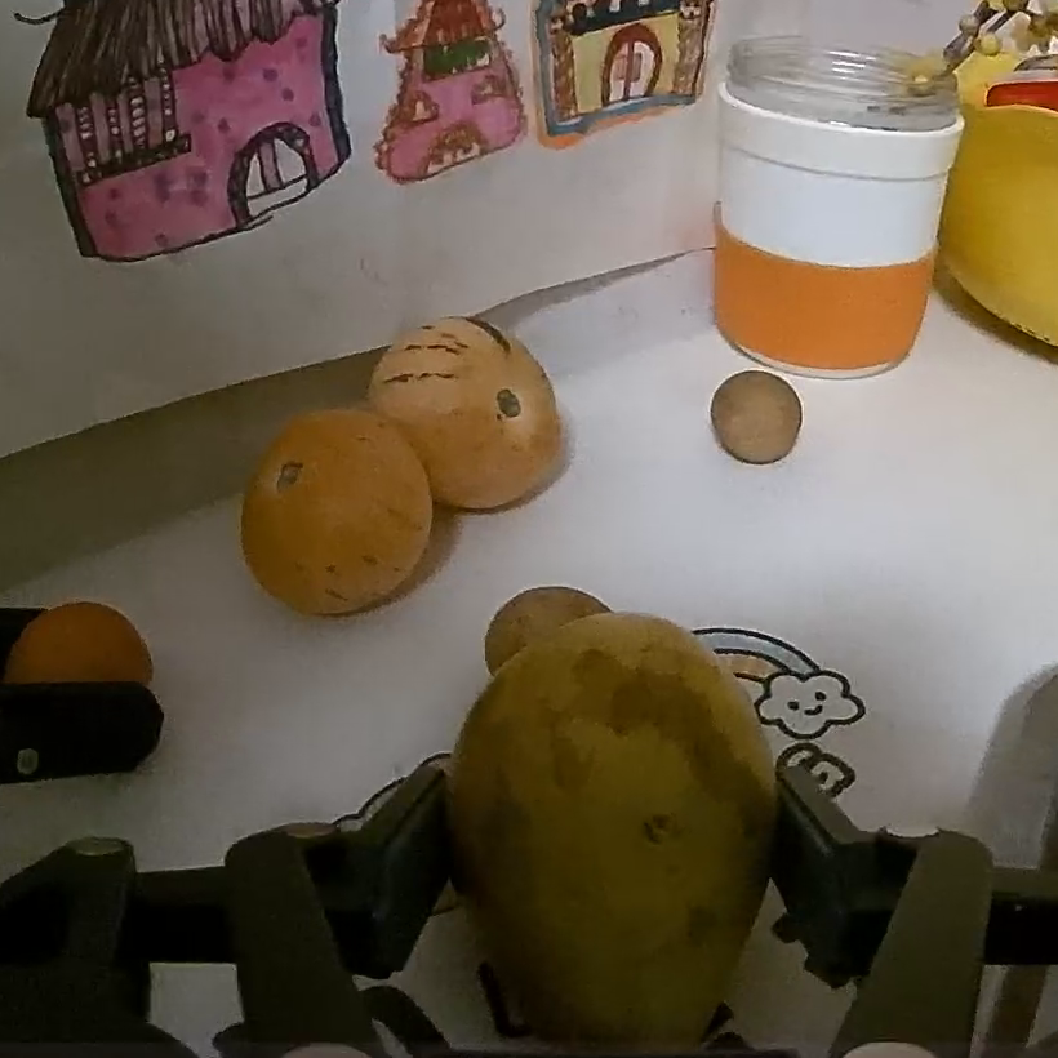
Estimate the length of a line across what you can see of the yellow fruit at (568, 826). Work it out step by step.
True size ~ 4.2 cm
Endpoints: (450, 820), (771, 839)
Size in pixels = sqrt((771 - 450)**2 + (839 - 820)**2) = 322 px
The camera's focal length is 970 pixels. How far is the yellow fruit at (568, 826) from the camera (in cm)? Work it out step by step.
Depth = focal length * true size / size in pixels = 970 * 4.2 / 322 = 12.7 cm
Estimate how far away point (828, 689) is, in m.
0.21
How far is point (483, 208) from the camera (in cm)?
26.3
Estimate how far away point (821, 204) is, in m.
0.29
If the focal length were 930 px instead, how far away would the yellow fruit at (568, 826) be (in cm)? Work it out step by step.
Depth = focal length * true size / size in pixels = 930 * 4.2 / 322 = 12.1 cm
